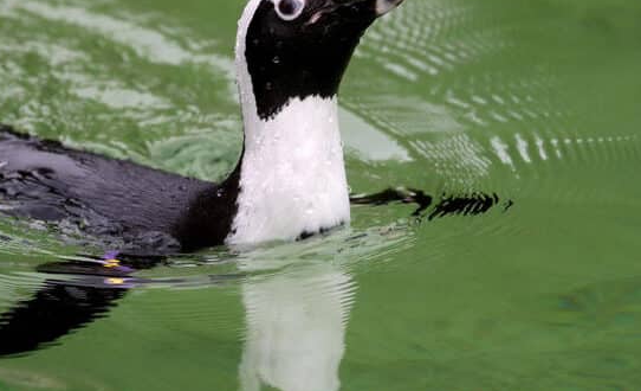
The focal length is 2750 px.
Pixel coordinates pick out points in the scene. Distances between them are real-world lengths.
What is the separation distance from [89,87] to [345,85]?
124 centimetres

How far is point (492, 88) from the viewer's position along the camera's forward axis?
41.3ft

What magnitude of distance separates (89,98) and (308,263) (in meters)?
3.88

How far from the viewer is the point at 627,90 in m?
12.2

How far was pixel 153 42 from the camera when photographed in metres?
13.9

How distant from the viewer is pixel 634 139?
11.3m

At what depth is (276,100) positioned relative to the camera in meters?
9.22

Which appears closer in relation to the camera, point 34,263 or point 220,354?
point 220,354

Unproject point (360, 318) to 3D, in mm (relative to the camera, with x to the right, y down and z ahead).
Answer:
(122, 376, 8450)

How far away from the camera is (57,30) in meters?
14.3

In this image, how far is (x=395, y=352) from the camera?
26.1 ft

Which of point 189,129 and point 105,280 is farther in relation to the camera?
point 189,129

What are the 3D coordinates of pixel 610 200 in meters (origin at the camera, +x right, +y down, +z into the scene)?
(1.08, 0.02, 10.23)

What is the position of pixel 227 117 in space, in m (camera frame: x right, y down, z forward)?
(-0.42, -0.35, 12.54)

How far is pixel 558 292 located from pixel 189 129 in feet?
12.8

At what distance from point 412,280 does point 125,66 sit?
479 cm

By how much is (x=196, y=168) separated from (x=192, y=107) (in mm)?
1099

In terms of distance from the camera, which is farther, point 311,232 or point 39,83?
point 39,83

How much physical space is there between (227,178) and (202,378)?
2.15m

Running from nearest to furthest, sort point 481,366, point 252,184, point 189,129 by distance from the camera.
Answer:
point 481,366
point 252,184
point 189,129

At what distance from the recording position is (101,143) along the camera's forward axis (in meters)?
12.1

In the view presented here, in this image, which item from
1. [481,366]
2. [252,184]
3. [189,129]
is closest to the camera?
[481,366]

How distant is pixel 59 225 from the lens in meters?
9.99
